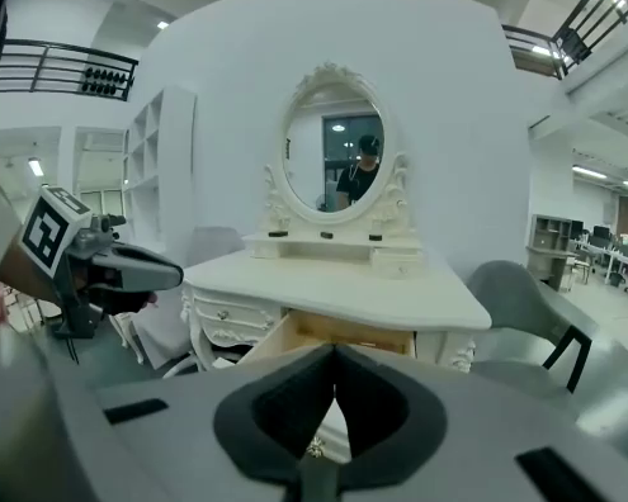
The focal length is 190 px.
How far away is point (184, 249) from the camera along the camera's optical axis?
1.244 meters

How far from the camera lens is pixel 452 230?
620mm

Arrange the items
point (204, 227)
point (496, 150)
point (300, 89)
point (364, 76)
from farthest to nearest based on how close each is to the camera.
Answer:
1. point (204, 227)
2. point (300, 89)
3. point (364, 76)
4. point (496, 150)

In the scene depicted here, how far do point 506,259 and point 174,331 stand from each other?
4.875 ft

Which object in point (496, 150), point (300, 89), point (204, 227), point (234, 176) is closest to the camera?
point (496, 150)

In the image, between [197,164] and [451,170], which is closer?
[451,170]

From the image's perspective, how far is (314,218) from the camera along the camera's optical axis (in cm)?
81.4

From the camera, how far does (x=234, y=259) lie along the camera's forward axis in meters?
0.848

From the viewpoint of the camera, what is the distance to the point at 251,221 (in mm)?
1000

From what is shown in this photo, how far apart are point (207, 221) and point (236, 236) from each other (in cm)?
36.4

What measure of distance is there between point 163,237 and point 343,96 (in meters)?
1.348

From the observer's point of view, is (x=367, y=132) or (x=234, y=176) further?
(x=234, y=176)

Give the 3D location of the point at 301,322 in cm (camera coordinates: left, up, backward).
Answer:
(3.8, -20.3, -52.5)

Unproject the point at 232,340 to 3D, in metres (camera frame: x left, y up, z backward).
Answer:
(0.279, -0.300, -0.594)

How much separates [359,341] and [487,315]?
31.8 cm

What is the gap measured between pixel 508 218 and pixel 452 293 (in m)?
0.467

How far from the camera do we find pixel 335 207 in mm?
800

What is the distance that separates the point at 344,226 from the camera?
0.772 metres

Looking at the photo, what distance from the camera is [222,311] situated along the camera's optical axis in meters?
0.570

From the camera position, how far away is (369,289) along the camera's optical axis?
18.79 inches

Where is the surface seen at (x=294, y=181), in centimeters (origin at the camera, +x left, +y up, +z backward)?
(9.1, 32.0, -85.9)

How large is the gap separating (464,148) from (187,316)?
1.282 m
